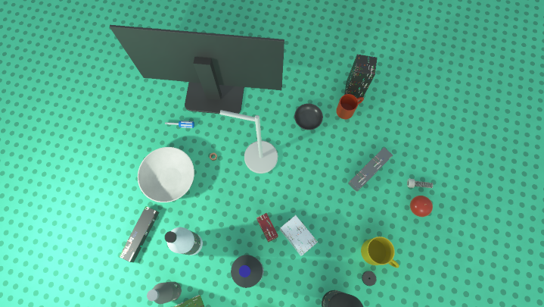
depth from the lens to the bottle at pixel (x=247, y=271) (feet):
3.3
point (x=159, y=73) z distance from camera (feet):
4.5
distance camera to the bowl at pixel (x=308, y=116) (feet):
4.8
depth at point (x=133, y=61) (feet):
4.3
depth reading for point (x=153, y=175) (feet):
4.6
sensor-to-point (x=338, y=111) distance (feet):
4.7
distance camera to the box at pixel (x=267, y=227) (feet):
4.2
